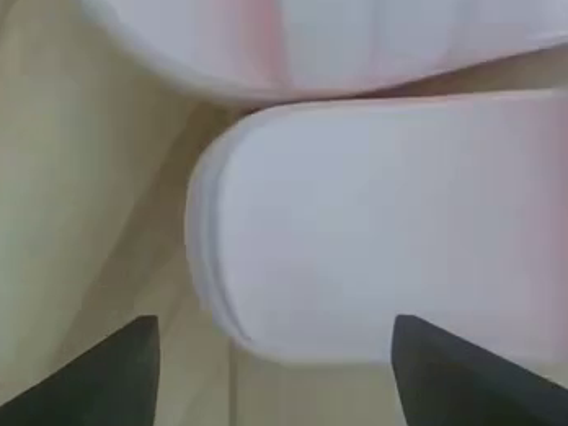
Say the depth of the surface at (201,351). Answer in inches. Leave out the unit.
12.4
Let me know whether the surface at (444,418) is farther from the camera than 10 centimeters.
No
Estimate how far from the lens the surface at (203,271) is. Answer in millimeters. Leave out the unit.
141
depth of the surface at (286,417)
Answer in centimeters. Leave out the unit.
17.3
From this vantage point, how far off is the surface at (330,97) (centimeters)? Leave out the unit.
15.3
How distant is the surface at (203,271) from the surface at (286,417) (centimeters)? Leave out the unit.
6.5
